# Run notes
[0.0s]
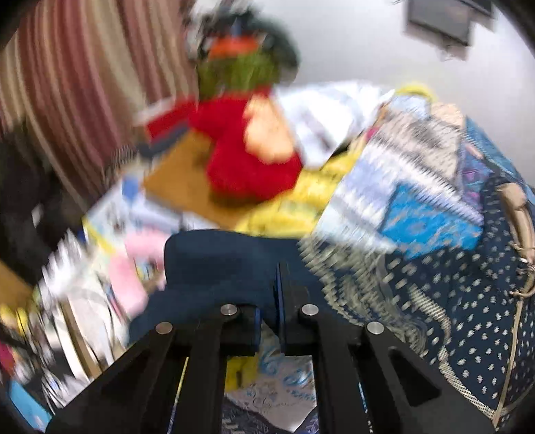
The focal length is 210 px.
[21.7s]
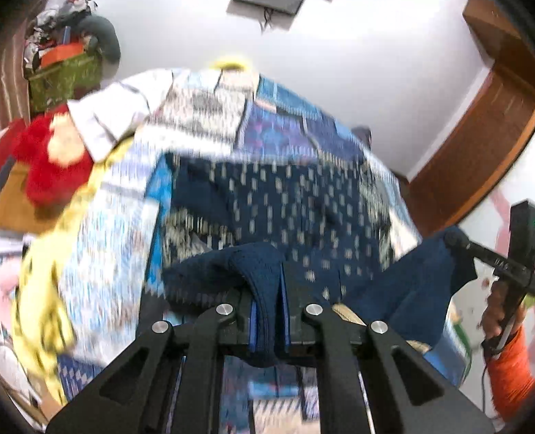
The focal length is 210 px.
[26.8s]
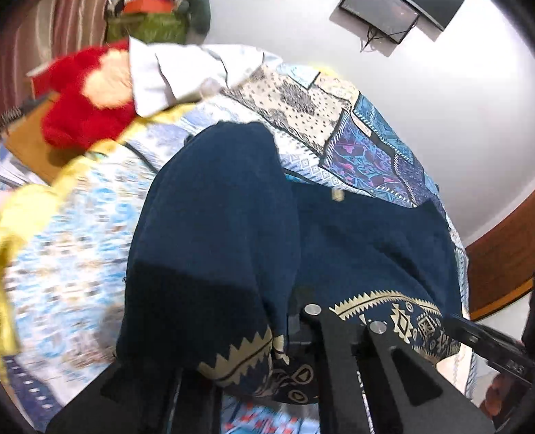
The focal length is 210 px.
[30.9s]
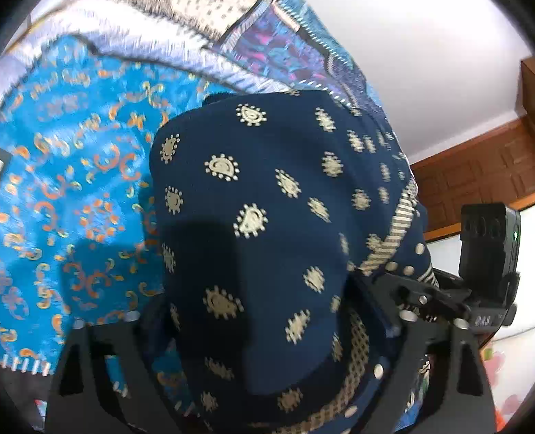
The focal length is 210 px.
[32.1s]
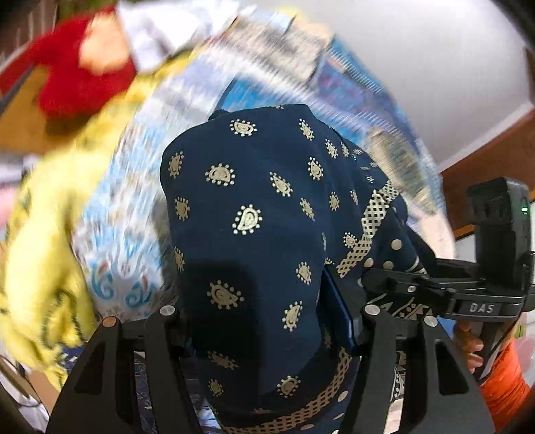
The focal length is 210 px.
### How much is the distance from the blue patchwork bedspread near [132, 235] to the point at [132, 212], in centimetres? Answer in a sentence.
Between the blue patchwork bedspread near [132, 235] and the point at [132, 212], the distance is 1.9 centimeters.

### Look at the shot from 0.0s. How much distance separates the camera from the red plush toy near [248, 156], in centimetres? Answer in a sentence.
As far as I can tell, the red plush toy near [248, 156] is 33.9 centimeters from the camera.

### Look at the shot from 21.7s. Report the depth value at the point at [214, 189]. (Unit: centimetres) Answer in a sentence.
The range from the camera to the point at [214, 189] is 35.8 centimeters.

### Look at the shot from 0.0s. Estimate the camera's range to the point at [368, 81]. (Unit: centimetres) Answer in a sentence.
The point at [368, 81] has a depth from the camera of 105.0 centimeters.

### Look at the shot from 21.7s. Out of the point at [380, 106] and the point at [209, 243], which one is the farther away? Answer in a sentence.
Comparing the point at [209, 243] and the point at [380, 106], the more distant object is the point at [380, 106].

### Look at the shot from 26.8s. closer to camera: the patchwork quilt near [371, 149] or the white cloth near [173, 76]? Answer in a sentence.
In the depth comparison of the patchwork quilt near [371, 149] and the white cloth near [173, 76], the closer one is the white cloth.

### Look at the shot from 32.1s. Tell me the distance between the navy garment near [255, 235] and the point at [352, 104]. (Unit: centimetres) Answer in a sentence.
The distance of the navy garment near [255, 235] from the point at [352, 104] is about 51.7 centimeters.

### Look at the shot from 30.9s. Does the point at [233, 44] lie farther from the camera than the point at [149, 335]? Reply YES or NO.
YES

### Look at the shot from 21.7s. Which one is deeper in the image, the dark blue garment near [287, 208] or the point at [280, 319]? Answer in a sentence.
Between the dark blue garment near [287, 208] and the point at [280, 319], the one that lies farther from the camera is the dark blue garment near [287, 208].

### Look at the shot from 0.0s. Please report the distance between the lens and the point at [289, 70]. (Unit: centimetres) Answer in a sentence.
The picture puts the point at [289, 70] at a depth of 128.6 centimeters.

